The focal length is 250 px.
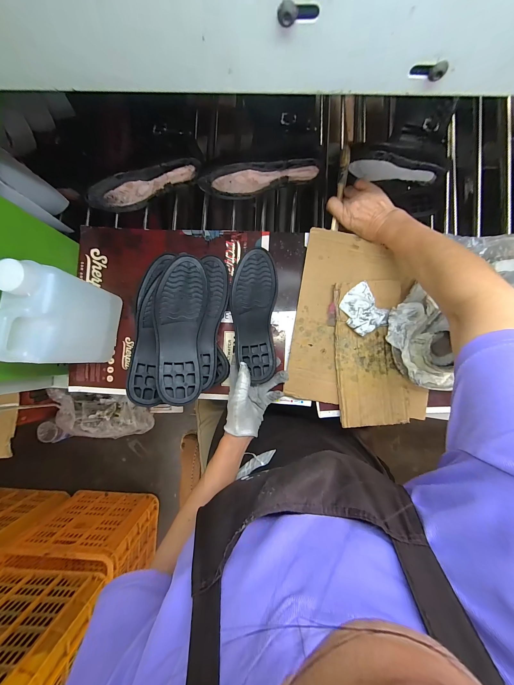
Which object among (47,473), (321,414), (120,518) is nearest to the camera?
(321,414)

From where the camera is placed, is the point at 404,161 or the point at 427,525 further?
the point at 404,161

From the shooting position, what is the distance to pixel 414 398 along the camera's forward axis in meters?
0.437

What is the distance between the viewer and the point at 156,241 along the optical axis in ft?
1.579

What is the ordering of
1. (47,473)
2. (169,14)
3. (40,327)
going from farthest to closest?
(47,473) > (40,327) > (169,14)

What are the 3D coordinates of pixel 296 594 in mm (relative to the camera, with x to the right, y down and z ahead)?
(27, 172, 168)

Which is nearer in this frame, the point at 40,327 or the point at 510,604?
the point at 510,604

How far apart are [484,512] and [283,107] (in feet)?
2.136

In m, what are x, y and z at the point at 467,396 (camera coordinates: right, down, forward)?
(0.190, 0.049, 0.222)

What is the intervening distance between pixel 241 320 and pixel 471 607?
1.301 ft

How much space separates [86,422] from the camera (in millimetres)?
1054

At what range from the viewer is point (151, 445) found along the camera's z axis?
1289mm

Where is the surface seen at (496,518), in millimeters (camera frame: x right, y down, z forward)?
(145, 107, 149)

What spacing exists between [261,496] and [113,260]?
0.501m

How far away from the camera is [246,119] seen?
0.527 metres

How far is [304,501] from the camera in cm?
23.3

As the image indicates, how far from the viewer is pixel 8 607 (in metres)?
0.744

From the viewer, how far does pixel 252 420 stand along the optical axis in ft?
1.367

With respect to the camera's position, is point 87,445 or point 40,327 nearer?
point 40,327

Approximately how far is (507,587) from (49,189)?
2.432ft

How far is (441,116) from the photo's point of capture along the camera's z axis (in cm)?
50.3

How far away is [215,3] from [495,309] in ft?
1.114

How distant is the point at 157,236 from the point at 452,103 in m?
0.671
